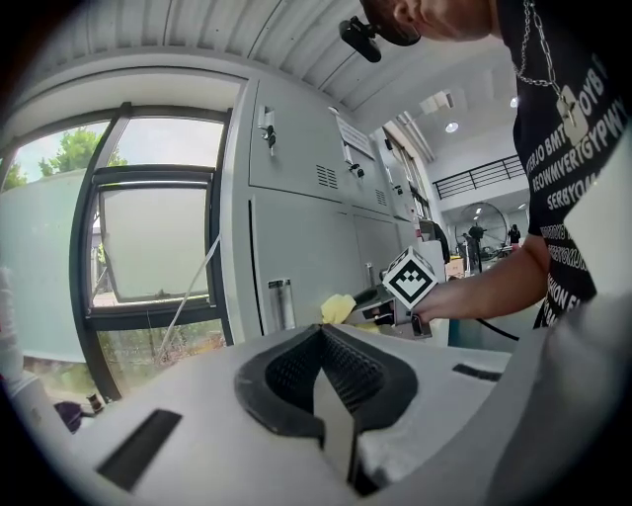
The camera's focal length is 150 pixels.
Q1. Of pixel column 313, row 272 and pixel column 361, row 228, which one is farther from the camera?
A1. pixel column 361, row 228

Q2. pixel column 407, row 227 further from lens than the cloth at column 337, row 308
(yes/no)
A2. yes

Q3. Please report the distance between the lens and pixel column 356, row 312. Write numbers in words.
A3. ten inches

Q4. Camera distance of pixel column 243, row 257? Write numbers in words.
A4. nine inches

Q5. Give the depth of pixel column 276, row 221 relative to the camera. Write numbers in words.
A5. eleven inches

Q6. depth of pixel column 254, row 176
Write numbers in words.
A6. ten inches

Q7. how far away is the cloth at column 337, row 308 from pixel column 361, row 228
Write numbers in words.
A7. ten inches

